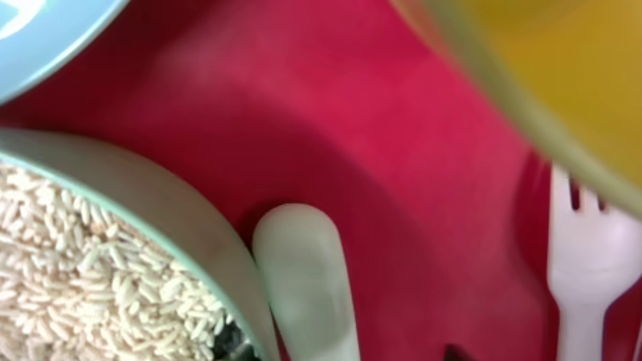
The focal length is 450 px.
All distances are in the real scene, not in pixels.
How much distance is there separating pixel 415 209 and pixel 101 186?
0.070m

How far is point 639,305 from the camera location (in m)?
0.120

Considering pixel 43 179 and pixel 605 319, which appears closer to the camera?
pixel 43 179

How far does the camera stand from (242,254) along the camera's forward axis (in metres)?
0.102

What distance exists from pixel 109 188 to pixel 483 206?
8.5 cm

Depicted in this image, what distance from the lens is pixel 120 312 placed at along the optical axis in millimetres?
101

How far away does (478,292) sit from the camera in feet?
0.398

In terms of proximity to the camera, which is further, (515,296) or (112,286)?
(515,296)

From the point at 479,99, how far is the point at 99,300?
9.7 centimetres

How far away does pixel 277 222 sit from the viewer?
108 millimetres

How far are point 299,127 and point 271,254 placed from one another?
30 mm

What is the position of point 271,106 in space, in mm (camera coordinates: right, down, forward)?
(-11, -17, 107)

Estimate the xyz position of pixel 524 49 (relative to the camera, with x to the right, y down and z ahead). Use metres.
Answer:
(0.044, -0.028, 0.096)

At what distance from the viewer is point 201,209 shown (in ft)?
0.339

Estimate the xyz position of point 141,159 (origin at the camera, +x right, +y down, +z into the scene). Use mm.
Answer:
(-41, -5, 107)

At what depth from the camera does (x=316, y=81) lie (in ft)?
0.344

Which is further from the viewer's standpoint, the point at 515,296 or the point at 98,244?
the point at 515,296

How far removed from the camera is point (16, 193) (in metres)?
0.098

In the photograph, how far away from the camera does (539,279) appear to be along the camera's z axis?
11.9 cm

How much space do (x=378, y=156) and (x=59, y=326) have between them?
82 mm

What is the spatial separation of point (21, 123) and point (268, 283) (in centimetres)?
6.7
